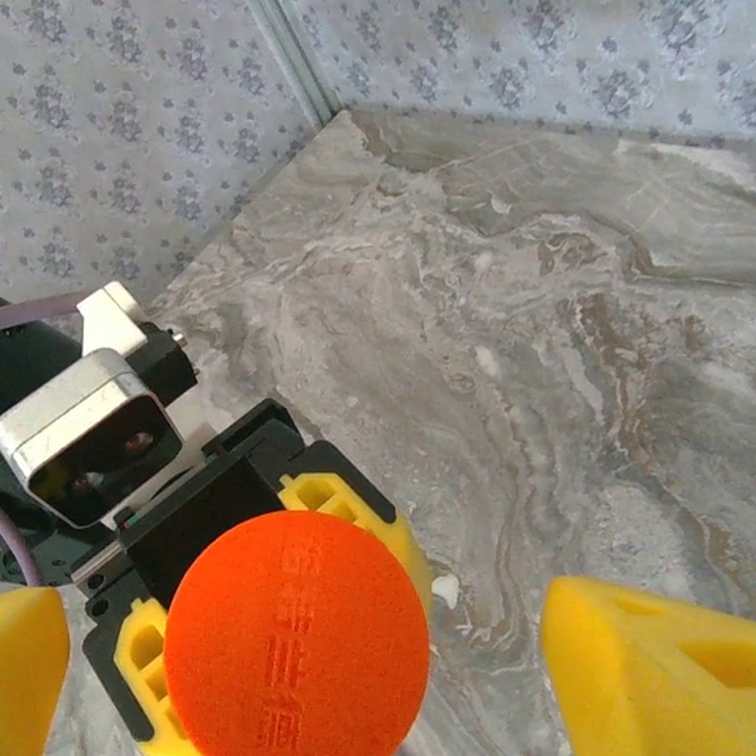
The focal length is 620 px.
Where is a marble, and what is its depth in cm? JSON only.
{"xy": [537, 326], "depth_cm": 47.4}
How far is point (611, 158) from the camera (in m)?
0.540
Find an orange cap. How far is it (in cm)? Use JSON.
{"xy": [296, 630], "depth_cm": 11.0}
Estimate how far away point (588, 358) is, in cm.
43.7
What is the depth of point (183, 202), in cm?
81.8
